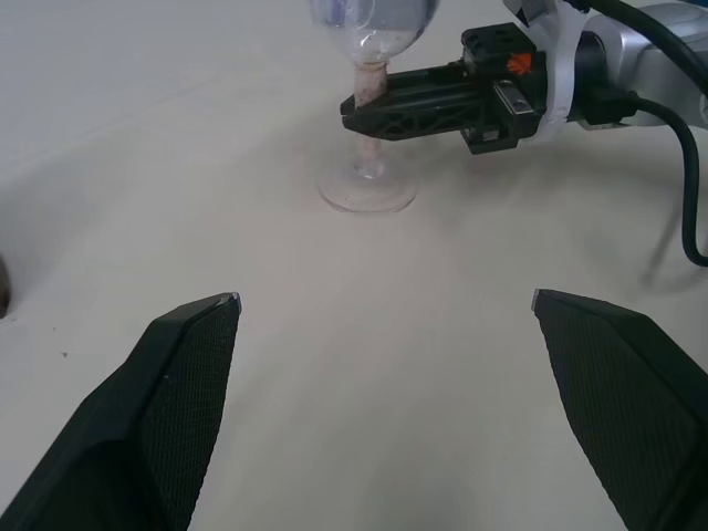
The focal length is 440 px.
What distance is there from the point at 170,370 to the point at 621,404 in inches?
2.85

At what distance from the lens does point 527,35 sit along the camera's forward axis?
225 millimetres

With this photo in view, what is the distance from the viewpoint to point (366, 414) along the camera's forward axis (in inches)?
6.75

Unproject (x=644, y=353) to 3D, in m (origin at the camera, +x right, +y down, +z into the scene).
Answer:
(0.045, 0.014, 0.068)

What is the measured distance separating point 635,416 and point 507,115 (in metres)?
0.178

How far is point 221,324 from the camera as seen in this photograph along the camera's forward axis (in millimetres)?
90

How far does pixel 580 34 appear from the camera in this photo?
0.203 metres

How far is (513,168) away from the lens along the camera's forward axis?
289 millimetres

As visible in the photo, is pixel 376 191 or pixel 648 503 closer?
pixel 648 503

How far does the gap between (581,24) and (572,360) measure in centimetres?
18.4

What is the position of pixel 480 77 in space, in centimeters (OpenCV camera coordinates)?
(6.3, -9.5, 22.2)

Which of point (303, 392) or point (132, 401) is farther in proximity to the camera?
point (303, 392)

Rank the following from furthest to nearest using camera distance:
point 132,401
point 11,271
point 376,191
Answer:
1. point 376,191
2. point 11,271
3. point 132,401

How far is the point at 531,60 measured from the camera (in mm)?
215

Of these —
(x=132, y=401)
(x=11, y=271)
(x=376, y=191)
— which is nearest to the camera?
(x=132, y=401)

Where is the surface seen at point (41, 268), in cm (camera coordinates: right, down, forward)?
(-15.7, 0.2, 21.5)

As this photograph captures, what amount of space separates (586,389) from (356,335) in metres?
0.126

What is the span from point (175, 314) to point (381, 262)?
0.157 metres

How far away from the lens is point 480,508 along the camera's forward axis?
0.491 ft

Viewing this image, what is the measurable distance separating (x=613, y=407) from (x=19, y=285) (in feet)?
0.809

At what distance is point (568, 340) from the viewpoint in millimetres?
89

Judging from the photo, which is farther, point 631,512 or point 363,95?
point 363,95

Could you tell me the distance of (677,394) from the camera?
0.061 m
